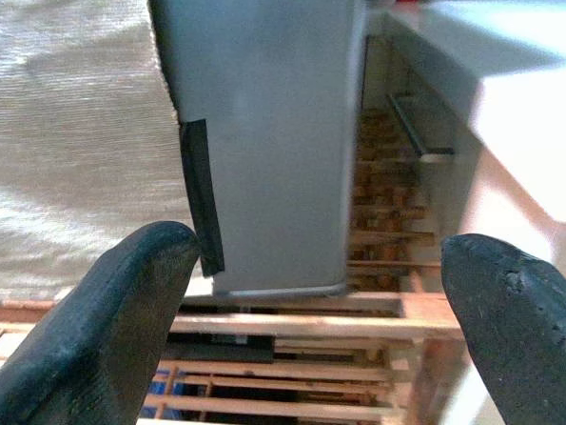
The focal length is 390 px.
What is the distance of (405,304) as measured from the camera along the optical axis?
0.964ft

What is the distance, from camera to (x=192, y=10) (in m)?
0.20

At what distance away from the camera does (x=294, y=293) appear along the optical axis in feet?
1.01

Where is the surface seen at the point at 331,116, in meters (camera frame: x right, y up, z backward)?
(0.030, 0.060, -0.239)

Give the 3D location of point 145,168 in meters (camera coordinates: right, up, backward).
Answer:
(-0.088, 0.028, -0.244)

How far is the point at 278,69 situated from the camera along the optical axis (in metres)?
0.21

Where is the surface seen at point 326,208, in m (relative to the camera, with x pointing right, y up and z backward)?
(0.032, 0.003, -0.279)

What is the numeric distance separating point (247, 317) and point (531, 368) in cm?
27.2

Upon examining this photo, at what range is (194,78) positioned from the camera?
0.702 ft

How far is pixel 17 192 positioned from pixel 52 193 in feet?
0.08

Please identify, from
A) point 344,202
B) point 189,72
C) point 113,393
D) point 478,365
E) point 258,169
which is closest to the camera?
point 113,393

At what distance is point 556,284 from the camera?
67 millimetres

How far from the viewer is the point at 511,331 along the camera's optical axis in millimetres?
72

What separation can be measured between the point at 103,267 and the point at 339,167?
0.687ft

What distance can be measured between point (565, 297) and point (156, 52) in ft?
0.67

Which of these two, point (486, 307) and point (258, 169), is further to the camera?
point (258, 169)

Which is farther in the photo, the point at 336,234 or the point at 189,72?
the point at 336,234

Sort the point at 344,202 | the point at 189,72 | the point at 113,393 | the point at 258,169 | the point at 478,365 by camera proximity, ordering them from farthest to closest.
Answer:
the point at 344,202 > the point at 258,169 > the point at 189,72 > the point at 478,365 > the point at 113,393

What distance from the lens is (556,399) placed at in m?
0.06

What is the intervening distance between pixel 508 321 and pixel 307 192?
0.20m

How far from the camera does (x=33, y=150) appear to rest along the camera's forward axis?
0.778 feet

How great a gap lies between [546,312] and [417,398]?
14.09 inches

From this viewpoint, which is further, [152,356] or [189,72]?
[189,72]
